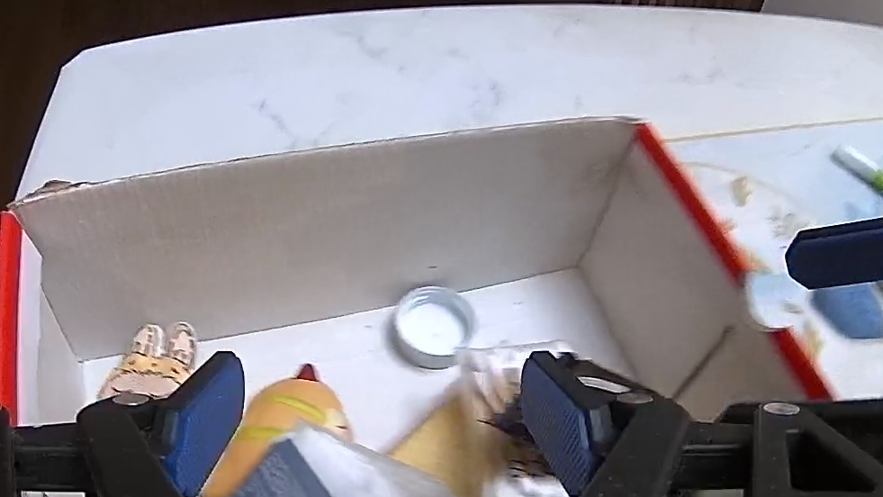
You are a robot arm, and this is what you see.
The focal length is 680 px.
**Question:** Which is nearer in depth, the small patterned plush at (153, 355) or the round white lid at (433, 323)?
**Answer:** small patterned plush

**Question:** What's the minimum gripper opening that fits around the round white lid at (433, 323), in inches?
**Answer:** 1.7

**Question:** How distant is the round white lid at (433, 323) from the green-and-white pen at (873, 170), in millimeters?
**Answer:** 412

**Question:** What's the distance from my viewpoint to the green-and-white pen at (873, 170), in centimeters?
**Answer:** 45.6

